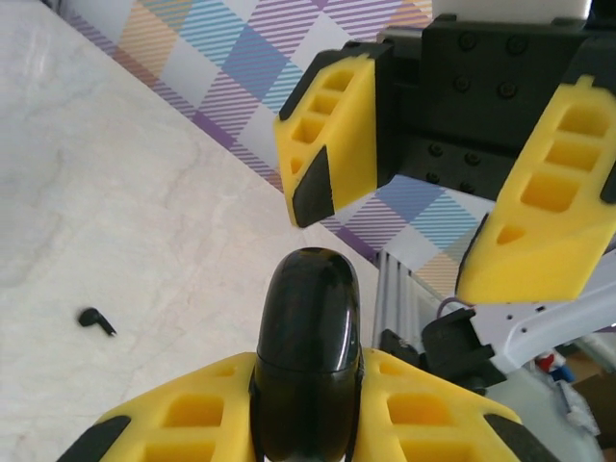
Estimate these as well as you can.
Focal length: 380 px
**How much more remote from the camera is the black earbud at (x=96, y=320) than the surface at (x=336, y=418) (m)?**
~0.251 metres.

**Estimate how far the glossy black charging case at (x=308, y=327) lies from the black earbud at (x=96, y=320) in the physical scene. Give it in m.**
~0.311 metres.

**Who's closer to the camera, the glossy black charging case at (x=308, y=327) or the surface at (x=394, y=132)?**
The glossy black charging case at (x=308, y=327).

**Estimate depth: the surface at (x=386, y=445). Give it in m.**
~0.054 metres.

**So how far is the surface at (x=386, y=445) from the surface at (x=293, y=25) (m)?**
~0.649 metres.

